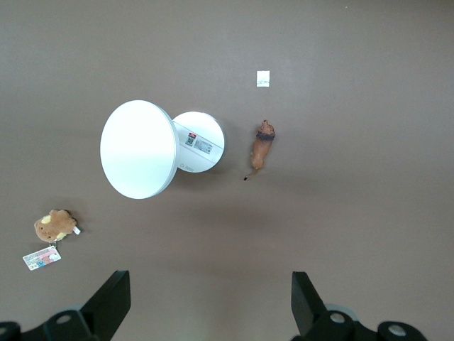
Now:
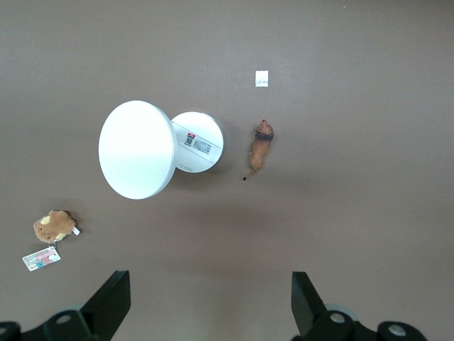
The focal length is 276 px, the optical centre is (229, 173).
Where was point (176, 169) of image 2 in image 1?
[178, 169]
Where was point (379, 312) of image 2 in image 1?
[380, 312]
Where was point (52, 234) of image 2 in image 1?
[52, 234]
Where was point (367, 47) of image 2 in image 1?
[369, 48]
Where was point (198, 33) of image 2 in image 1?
[200, 33]
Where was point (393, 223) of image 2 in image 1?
[393, 223]
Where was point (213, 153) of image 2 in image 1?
[214, 153]
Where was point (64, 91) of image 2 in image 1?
[66, 91]
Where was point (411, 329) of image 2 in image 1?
on the gripper
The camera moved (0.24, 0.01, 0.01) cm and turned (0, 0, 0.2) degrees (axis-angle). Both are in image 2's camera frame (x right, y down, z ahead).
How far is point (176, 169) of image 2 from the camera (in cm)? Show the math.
Same point in image 1: (178, 169)
Lens distortion: small
With the camera's turn undone = (178, 169) rotated by (0, 0, -0.2) degrees = (178, 169)
Shift in x = 178 − 176 = 2 px, too small to triangulate
Depth ≈ 57.8 cm
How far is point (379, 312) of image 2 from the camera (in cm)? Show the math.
Same point in image 1: (380, 312)
Lens distortion: small
With the camera's turn undone = (380, 312) rotated by (0, 0, -0.2) degrees = (380, 311)
Shift in x = 380 − 379 = 1 px, too small to triangulate
Depth ≈ 62.5 cm
